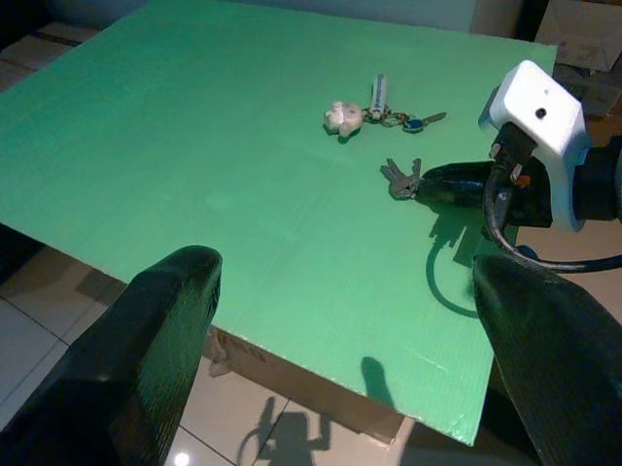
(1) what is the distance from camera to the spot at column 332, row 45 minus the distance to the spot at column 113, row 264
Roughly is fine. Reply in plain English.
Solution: Around 7 inches deeper.
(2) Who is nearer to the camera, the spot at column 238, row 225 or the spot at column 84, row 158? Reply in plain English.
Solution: The spot at column 238, row 225.
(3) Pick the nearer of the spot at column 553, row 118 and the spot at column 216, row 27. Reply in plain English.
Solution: The spot at column 553, row 118 is nearer the lens.
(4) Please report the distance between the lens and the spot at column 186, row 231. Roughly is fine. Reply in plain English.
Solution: The depth is 13 inches.
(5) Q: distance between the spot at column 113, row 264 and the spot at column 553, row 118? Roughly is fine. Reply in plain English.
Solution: About 12 inches.
